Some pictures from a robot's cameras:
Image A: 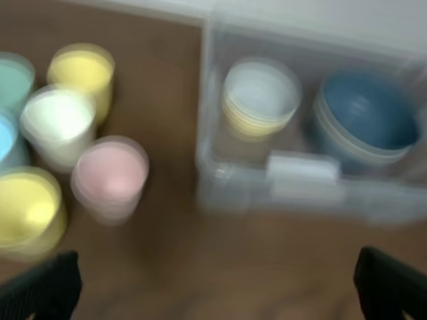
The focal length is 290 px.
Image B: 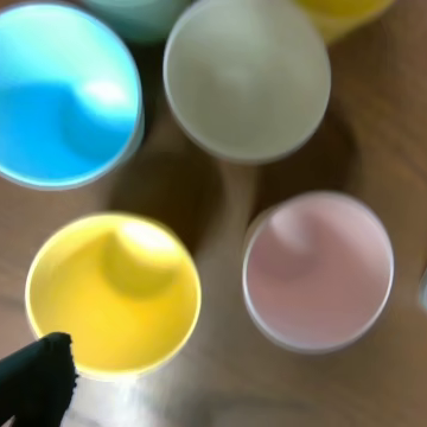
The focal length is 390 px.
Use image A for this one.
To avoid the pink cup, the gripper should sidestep right.
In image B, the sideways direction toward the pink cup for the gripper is right.
